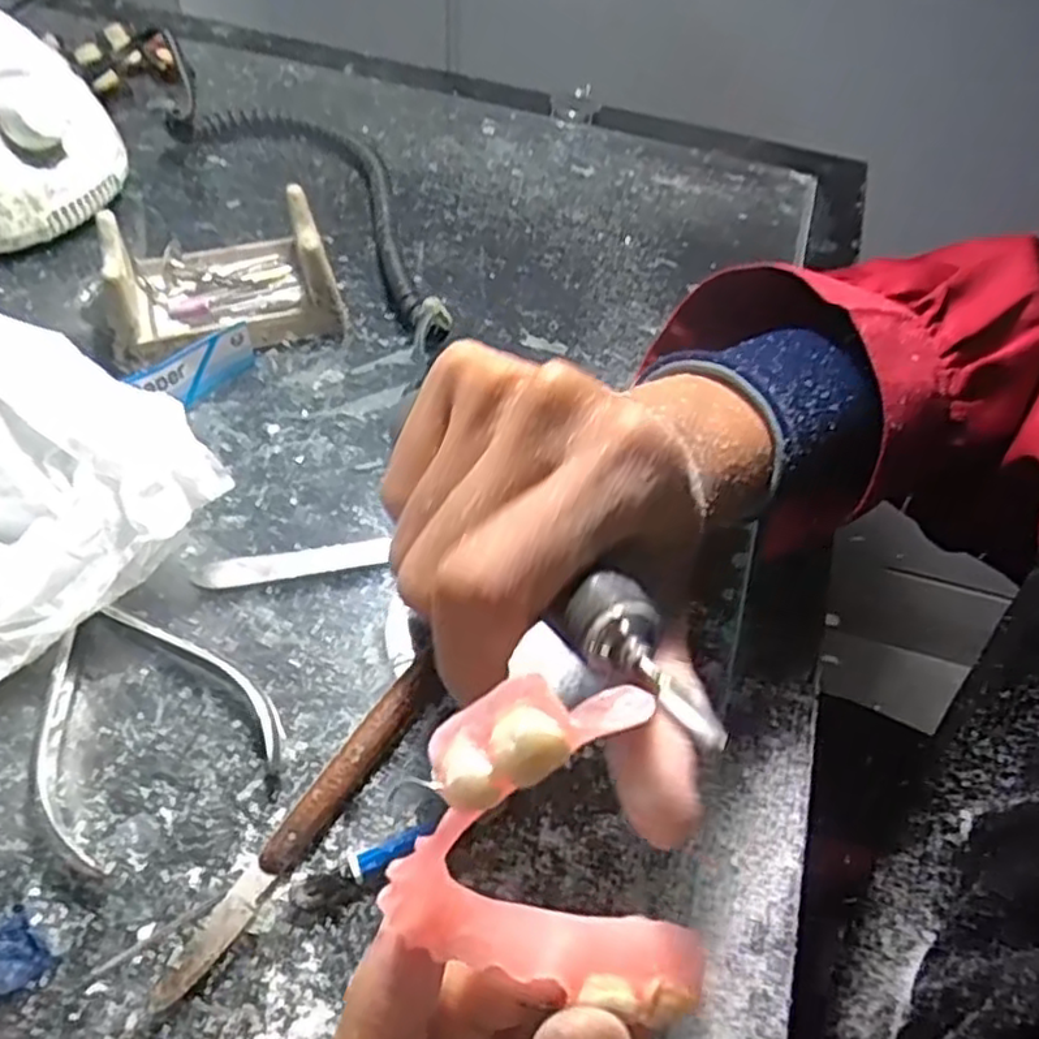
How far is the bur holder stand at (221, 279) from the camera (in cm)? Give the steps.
Endpoints: (103, 290), (328, 258)
Real span ≈ 10.2 cm
Span in pixels = √((328 - 103)² + (290 - 258)²) = 227 px
Focal length ≈ 830 px
Distance = focal length × real span / span in pixels = 830 × 10.2 / 227 = 37.3 cm
